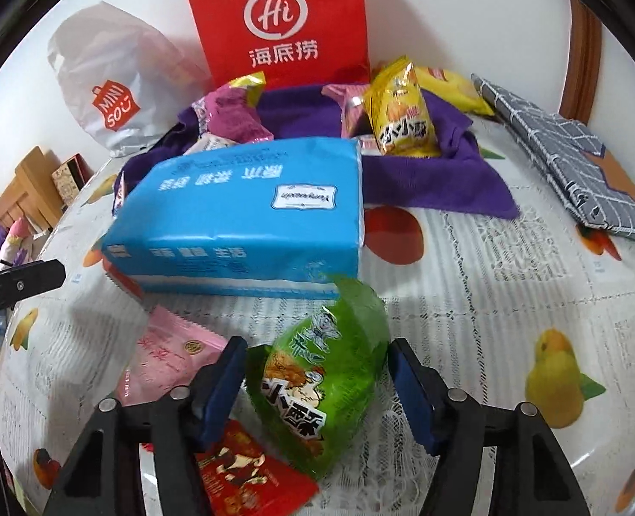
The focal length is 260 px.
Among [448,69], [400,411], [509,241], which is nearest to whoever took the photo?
[400,411]

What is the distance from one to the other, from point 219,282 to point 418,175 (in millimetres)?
145

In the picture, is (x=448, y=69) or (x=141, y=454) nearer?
(x=141, y=454)

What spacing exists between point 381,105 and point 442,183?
7.5 cm

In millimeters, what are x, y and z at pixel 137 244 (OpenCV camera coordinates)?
(-95, -8, 116)

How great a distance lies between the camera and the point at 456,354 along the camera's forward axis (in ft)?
0.381

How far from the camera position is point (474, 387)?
103mm

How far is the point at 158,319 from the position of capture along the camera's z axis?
0.406 feet

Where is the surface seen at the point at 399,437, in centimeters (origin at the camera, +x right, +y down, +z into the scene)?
(3.7, 8.0, 9.4)

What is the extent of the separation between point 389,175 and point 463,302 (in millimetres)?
95

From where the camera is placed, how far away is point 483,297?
13.3cm

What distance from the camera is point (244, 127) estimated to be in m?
0.245

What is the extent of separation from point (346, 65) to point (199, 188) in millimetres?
281

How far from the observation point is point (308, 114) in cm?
30.1

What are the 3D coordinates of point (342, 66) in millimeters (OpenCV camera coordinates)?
(32, -253, 279)

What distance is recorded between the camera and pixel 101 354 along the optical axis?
0.133m

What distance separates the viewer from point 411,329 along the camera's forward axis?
5.09 inches

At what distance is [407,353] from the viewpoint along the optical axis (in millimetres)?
92

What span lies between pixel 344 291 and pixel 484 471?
11.3cm

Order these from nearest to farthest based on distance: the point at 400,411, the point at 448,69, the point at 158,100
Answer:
the point at 400,411
the point at 158,100
the point at 448,69

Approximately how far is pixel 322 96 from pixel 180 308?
30.3 cm

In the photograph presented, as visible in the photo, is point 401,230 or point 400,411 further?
point 401,230

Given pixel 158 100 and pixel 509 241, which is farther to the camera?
pixel 158 100
